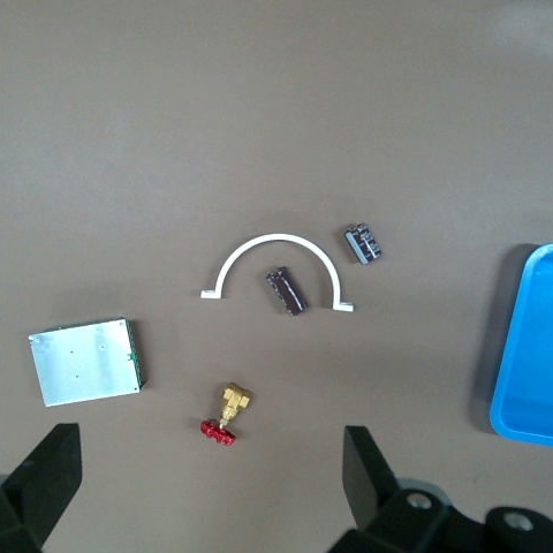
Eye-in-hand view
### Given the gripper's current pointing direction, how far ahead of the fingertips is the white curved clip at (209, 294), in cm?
41.7 centimeters

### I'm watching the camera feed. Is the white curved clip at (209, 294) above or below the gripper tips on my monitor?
above

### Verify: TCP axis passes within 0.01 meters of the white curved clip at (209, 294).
no

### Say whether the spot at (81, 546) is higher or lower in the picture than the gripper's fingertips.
lower

